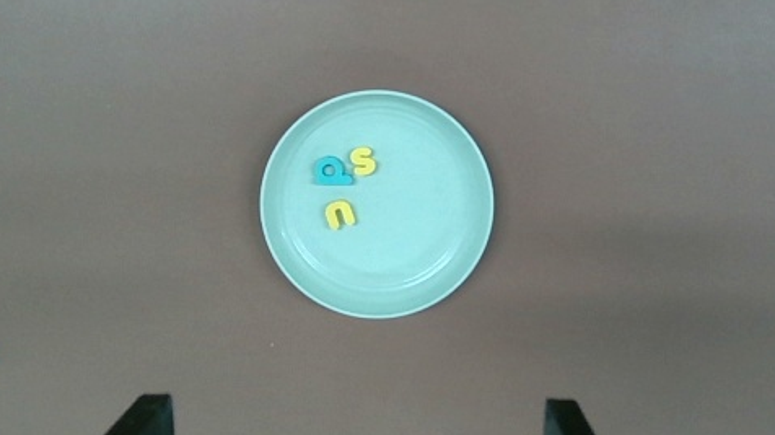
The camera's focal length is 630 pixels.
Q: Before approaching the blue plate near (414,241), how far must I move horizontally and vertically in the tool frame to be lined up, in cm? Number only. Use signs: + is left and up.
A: [-2.2, -3.8]
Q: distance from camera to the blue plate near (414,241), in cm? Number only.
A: 56.3
